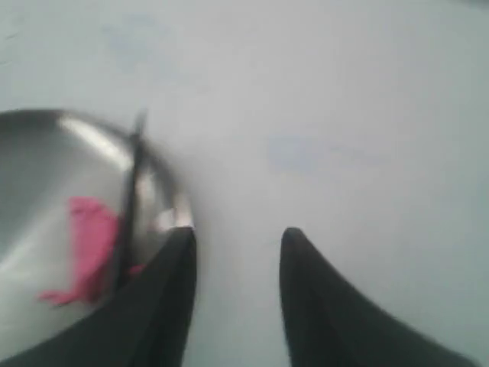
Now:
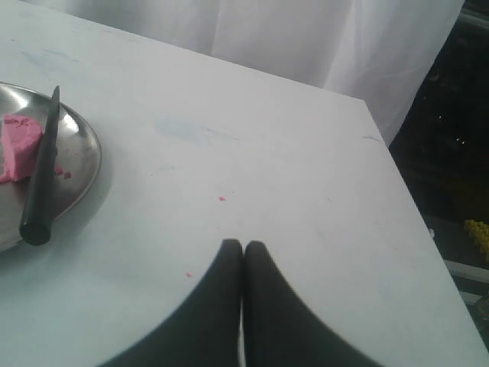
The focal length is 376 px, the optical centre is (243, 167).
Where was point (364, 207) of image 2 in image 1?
out of view
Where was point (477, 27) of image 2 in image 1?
out of view
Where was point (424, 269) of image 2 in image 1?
out of view
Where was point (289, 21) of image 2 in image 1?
out of view
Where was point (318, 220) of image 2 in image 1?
out of view
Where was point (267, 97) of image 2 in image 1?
[420, 72]
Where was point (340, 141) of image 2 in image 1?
out of view
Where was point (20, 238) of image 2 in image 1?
out of view
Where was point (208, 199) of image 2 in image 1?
hidden
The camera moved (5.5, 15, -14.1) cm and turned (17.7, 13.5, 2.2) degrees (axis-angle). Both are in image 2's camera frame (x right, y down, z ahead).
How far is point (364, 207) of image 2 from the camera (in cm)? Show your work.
Match in image 1: out of view, so can't triangulate
Depth ≈ 47.4 cm
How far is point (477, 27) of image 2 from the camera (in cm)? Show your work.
Match in image 1: out of view, so can't triangulate
Depth ≈ 84.5 cm
